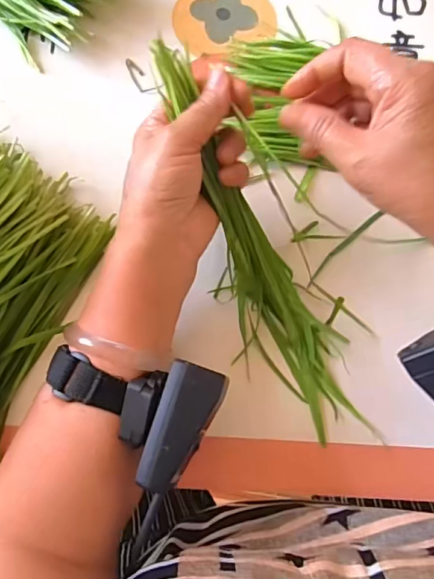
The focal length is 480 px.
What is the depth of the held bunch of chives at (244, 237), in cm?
33.1
